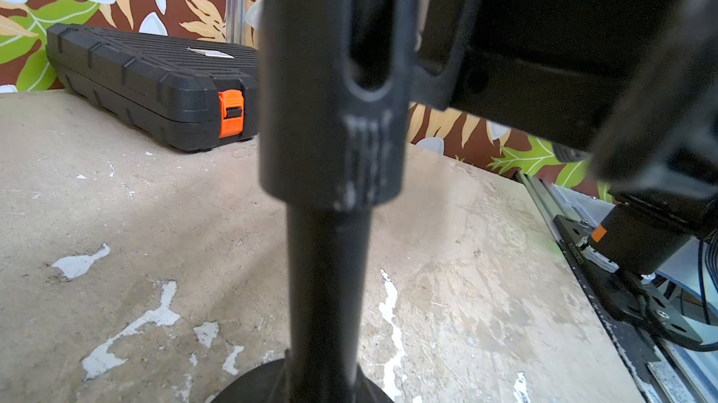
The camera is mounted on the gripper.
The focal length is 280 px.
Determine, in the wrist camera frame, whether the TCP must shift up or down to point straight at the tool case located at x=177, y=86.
up
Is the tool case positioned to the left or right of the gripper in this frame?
left
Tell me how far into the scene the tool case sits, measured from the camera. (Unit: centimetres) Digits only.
28.0
